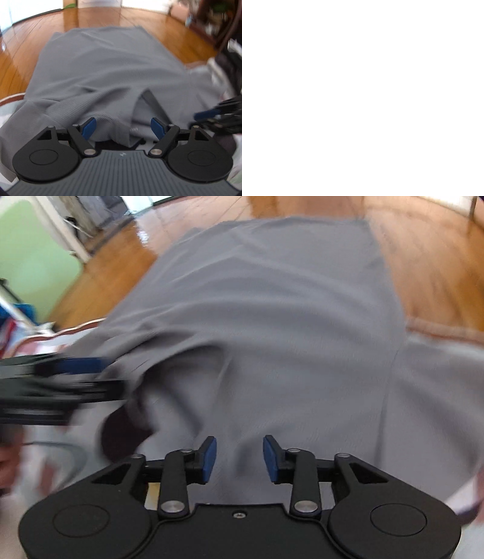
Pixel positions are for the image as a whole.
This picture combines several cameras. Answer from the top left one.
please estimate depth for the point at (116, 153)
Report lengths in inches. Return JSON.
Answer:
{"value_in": 2.4}
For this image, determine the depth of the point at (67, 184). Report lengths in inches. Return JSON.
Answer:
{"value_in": 1.3}
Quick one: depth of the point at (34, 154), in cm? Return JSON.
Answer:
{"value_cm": 4.7}
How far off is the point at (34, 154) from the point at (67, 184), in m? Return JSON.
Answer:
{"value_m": 0.032}
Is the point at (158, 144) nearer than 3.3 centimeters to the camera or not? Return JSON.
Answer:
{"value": false}
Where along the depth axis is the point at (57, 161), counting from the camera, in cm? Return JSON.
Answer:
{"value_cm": 4.7}
